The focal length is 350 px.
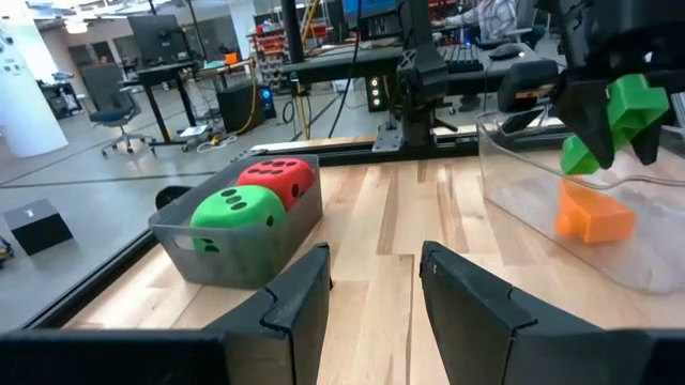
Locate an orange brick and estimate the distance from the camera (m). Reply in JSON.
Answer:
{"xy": [594, 212], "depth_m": 0.332}

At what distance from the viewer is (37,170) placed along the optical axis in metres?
4.62

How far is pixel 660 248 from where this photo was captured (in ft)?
1.03

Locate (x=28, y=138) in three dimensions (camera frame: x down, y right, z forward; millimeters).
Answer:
(-799, -4392, 4749)

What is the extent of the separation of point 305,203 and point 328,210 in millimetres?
72

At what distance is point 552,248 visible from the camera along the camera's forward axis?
1.156 feet

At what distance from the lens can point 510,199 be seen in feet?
1.38

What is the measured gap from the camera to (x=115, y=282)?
419 millimetres

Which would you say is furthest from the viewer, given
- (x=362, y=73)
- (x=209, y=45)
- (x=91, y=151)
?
(x=91, y=151)

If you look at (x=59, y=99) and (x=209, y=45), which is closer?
(x=209, y=45)

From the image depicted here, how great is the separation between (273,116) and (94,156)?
2664 millimetres

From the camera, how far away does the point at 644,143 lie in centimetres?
30.2

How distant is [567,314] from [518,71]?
1.014 feet

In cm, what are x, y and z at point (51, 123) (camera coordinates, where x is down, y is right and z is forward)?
(-103.6, -418.5, 488.5)

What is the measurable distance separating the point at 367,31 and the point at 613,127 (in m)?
1.06

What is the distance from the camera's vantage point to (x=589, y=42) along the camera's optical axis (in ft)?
1.02

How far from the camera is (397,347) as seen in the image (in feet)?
0.91

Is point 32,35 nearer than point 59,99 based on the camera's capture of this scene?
Yes
